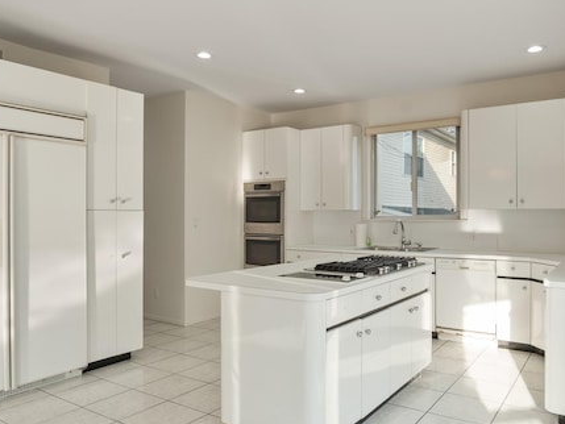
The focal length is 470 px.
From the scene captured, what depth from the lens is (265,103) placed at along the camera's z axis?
5867 mm

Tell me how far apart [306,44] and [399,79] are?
136 centimetres

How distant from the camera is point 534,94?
14.7ft

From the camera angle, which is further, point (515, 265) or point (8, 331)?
point (515, 265)

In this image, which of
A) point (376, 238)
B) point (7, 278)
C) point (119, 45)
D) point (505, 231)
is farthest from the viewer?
point (376, 238)

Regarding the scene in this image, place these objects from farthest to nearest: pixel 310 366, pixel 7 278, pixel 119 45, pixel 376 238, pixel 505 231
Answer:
pixel 376 238
pixel 505 231
pixel 119 45
pixel 7 278
pixel 310 366

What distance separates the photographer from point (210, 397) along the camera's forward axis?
10.7ft

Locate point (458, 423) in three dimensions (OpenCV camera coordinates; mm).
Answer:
(1064, 1273, 2737)

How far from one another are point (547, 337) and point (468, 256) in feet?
5.62

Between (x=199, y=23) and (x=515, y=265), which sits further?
(x=515, y=265)

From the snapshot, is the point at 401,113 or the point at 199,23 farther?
the point at 401,113

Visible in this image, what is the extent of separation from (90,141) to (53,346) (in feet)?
5.14

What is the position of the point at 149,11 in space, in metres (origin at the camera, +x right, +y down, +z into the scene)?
(-0.89, -1.36, 3.24)

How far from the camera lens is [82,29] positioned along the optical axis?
11.7ft

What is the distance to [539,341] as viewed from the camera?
3.89 metres

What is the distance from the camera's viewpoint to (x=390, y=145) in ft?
18.0

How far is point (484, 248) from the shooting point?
4740 millimetres

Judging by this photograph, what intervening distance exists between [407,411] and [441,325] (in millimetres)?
1777

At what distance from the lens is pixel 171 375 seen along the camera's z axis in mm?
3720

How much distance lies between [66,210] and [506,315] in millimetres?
3815

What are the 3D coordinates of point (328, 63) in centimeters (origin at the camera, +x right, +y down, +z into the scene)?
(43, -136, 426)

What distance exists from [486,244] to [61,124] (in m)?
4.05

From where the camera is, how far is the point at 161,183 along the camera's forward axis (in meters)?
5.51
